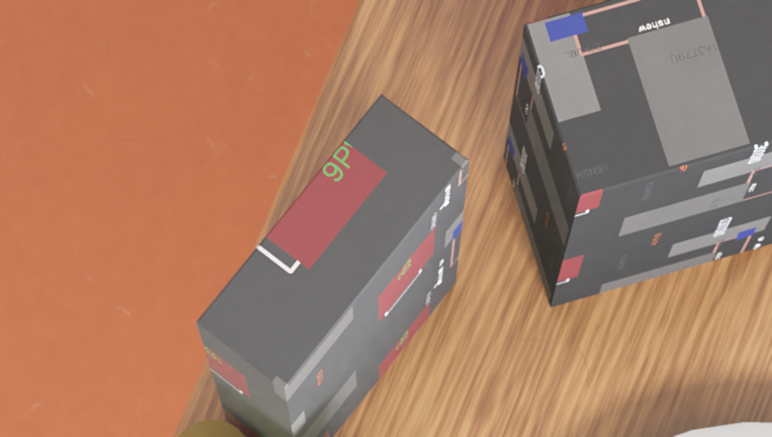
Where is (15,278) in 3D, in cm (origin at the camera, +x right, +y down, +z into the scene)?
(-26.0, 4.2, 206.7)

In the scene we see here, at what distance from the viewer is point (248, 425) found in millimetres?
1094

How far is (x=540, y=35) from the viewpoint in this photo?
3.221ft

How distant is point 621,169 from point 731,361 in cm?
18.9

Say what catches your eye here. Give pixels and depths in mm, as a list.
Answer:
- box [339, 280]: 950 mm

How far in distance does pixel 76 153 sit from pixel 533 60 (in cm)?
113.3

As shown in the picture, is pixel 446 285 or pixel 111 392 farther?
pixel 111 392

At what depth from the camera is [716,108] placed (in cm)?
97.6

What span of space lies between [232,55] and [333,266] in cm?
116.5

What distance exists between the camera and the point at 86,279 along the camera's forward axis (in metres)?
2.066

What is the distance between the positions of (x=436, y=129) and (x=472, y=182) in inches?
1.00

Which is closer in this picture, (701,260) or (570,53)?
(570,53)

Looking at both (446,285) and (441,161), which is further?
(446,285)

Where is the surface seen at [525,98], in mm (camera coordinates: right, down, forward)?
(49, -42, 1035)

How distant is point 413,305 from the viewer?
107.9 cm

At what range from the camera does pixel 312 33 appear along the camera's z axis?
2.109 metres

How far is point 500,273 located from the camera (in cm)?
114.5

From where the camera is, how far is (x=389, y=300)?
39.95 inches
